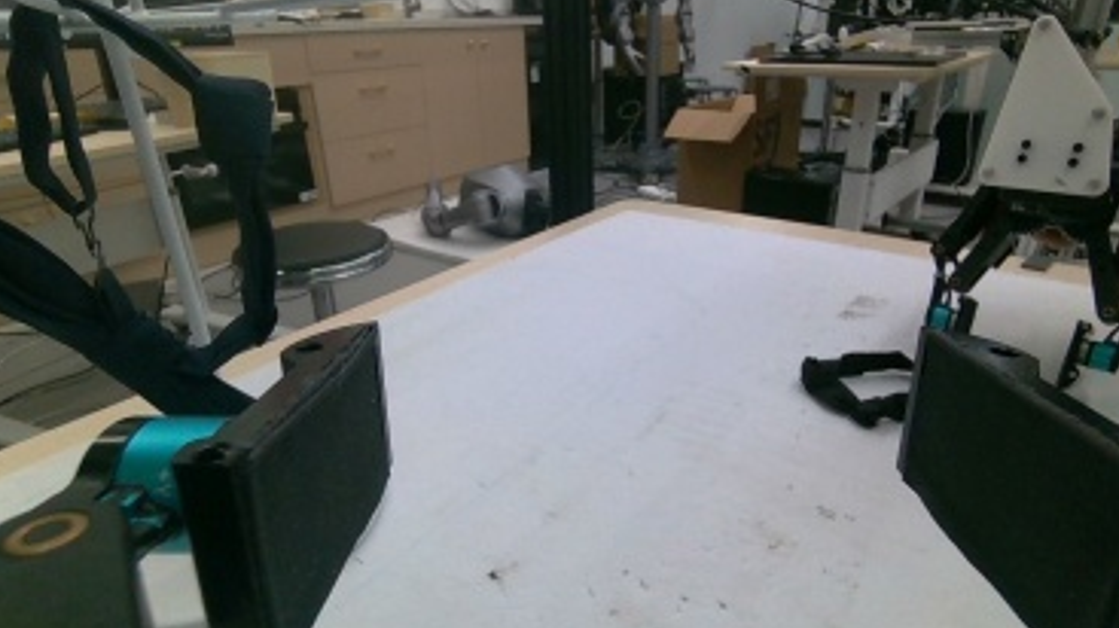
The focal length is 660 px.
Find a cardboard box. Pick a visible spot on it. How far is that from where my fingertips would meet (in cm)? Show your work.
Where the fingertips would meet: at (636, 372), depth ≈ 11.4 cm
Cardboard box: at (715, 150), depth ≈ 229.2 cm
Forward = object depth − fingertip depth = 229.2 − 11.4 = 217.8 cm
Right of the fingertips ≈ 45.9 cm
Down from the fingertips ≈ -62.4 cm
Distance = √(forward² + right² + down²) = √(217.8² + 45.9² + (-62.4)²) = 231.2 cm
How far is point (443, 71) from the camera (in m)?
3.13
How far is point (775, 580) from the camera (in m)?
0.26
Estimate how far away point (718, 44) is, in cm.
454.9
